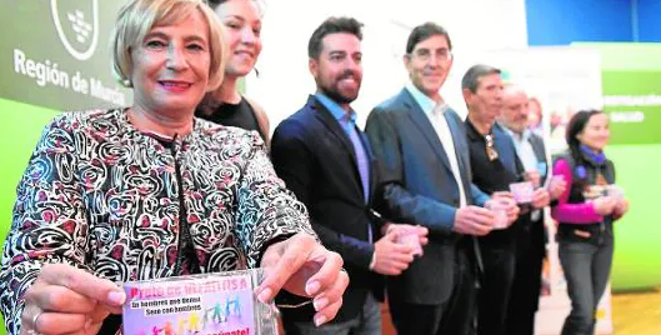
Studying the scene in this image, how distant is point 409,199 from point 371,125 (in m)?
0.38

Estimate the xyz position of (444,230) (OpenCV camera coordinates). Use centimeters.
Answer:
(49, 27, 271)

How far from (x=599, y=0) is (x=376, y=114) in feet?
20.3

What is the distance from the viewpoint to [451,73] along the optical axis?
16.4 feet

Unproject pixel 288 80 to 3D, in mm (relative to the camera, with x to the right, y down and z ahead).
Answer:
(-284, -583, 4255)

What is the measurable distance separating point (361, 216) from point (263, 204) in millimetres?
1122

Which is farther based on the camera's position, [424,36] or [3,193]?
[424,36]

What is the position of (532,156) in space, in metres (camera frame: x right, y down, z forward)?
(1.35, -0.07, 4.16)

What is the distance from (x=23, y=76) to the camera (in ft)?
5.27

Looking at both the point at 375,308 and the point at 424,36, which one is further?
the point at 424,36

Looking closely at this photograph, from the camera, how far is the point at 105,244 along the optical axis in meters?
1.09

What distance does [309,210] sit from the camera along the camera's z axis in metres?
2.21

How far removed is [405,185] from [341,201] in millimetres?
686

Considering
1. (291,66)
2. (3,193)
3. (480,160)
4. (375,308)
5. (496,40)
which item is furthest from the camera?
(496,40)

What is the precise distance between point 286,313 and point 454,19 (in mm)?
4119

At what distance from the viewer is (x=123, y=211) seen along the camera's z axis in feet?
3.60

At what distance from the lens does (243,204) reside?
3.95 ft

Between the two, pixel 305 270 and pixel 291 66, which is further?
pixel 291 66

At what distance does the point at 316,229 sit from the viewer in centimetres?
219

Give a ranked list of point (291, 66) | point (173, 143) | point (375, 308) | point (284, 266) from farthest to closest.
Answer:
1. point (291, 66)
2. point (375, 308)
3. point (173, 143)
4. point (284, 266)

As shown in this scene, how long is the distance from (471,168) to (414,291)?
1.07m

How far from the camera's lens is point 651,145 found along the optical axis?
22.0 ft

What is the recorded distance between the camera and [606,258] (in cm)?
392
